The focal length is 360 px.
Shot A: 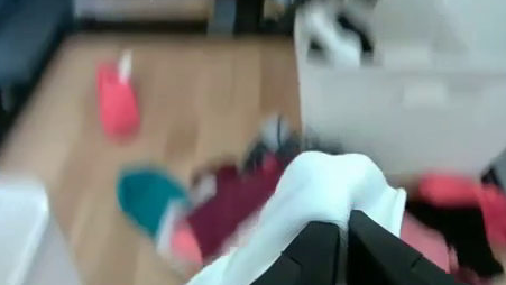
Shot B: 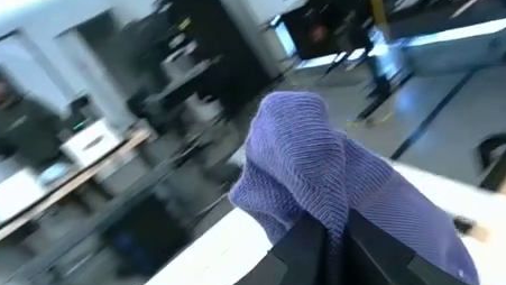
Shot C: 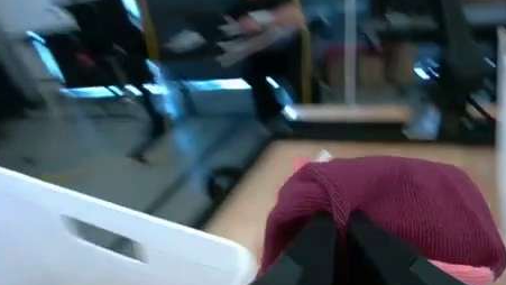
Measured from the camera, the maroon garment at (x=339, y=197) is 10 cm away.
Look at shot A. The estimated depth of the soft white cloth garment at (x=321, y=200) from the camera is 10 cm.
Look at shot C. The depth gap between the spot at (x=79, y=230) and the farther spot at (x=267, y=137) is 49 cm.
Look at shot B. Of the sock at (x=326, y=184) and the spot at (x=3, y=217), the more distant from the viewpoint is the spot at (x=3, y=217).
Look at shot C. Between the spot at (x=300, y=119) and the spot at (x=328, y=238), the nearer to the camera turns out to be the spot at (x=328, y=238).
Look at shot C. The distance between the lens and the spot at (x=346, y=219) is 9 cm.
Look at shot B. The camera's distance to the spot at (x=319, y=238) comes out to 8 cm.
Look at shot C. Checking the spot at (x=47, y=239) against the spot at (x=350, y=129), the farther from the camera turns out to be the spot at (x=350, y=129).
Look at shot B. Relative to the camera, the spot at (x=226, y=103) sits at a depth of 350 cm.
